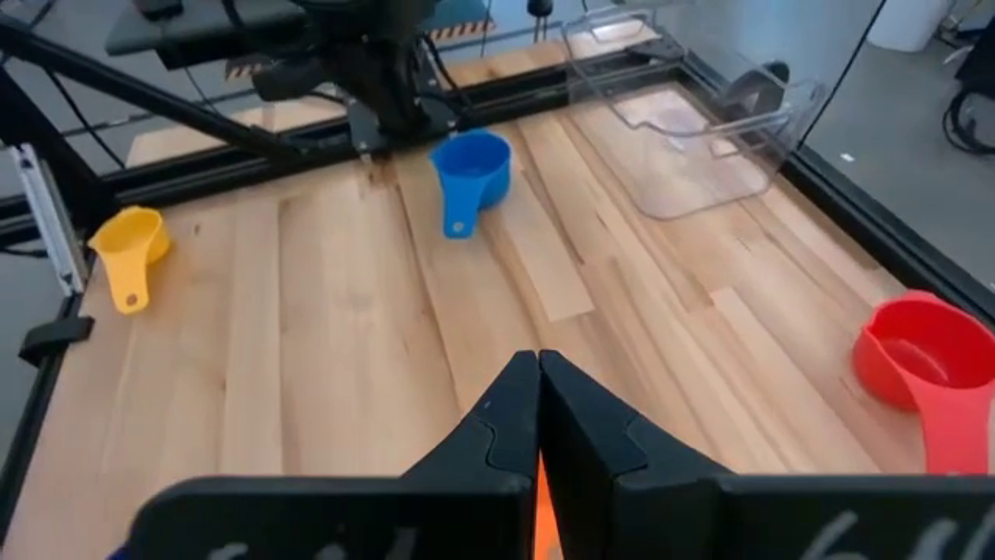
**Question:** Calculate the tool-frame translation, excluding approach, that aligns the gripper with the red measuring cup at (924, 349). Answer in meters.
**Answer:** right by 0.309, down by 0.121

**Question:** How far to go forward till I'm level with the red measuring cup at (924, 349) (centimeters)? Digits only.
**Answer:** 23.7

